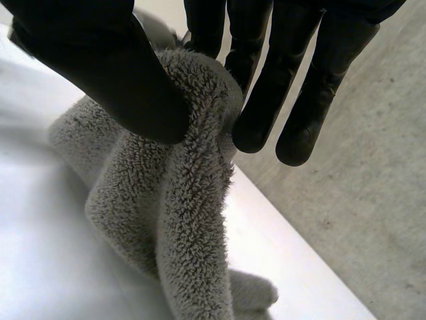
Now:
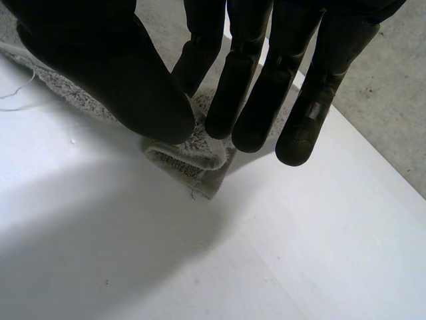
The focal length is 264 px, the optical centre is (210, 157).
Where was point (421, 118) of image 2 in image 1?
[373, 252]
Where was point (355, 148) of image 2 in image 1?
[317, 282]
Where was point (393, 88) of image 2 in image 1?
[346, 223]
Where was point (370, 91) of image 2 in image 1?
[328, 223]
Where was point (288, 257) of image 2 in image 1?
out of view
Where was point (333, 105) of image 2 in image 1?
[298, 232]
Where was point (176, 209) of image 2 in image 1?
out of view
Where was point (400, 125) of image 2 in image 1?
[357, 257]
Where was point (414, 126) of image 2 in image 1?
[368, 259]
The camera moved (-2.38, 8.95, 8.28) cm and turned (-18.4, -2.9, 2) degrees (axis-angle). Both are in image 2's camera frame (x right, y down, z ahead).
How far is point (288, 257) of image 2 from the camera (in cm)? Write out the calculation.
Match in image 1: out of view, so can't triangulate
Depth by eye ≈ 21.3 cm
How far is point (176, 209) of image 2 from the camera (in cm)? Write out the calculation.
Match in image 1: out of view, so can't triangulate
Depth by eye ≈ 18.0 cm
